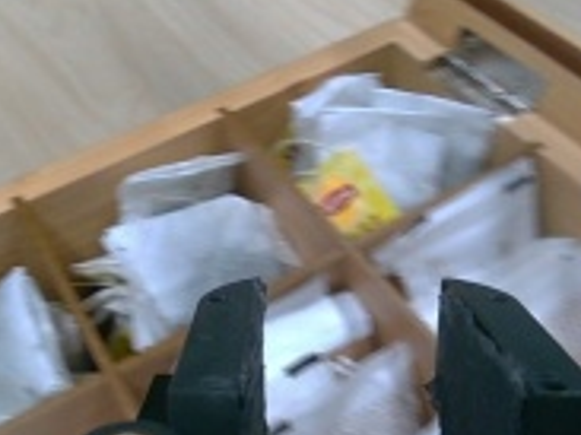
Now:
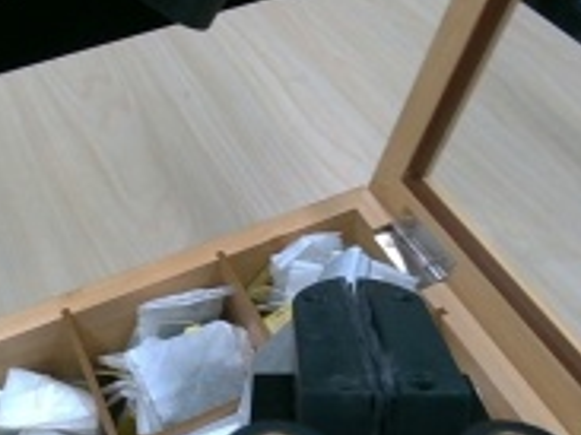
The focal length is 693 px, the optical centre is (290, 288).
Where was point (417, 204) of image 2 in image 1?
[479, 18]
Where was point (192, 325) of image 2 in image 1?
[195, 202]
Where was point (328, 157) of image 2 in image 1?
[329, 31]
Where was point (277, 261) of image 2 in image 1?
[302, 108]
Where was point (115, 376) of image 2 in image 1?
[99, 285]
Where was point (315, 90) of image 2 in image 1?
out of view
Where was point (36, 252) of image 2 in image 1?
out of view
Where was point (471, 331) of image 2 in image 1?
out of view
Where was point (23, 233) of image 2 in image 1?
out of view
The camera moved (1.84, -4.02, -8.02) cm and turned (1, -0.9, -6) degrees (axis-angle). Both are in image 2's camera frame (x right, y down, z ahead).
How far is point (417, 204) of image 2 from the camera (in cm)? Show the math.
Same point in image 1: (479, 18)
Lens distortion: small
Corrected for the turn = (479, 18) rotated by (-1, 0.9, 6) degrees = (516, 52)
Shift in y = 52 - 204 = -152 px
Pixels from centre = 52 - 288 = -236 px
Depth = (focal length * move down - pixels from centre * move ahead) / shift = (693 * (-4.02) - (-236) * (-8.02)) / (-152) = (-2785.86 - 1892.72) / (-152) = -4678.58 / (-152) = 30.8 cm
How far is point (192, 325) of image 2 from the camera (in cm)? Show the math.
Same point in image 1: (195, 202)
Lens distortion: small
Corrected for the turn = (195, 202) rotated by (-1, 0.9, 6) degrees = (215, 206)
Shift in y = 206 - 325 = -119 px
Pixels from centre = 206 - 288 = -82 px
Depth = (focal length * move down - pixels from centre * move ahead) / shift = (693 * (-4.02) - (-82) * (-8.02)) / (-119) = (-2785.86 - 657.64) / (-119) = -3443.5 / (-119) = 28.9 cm
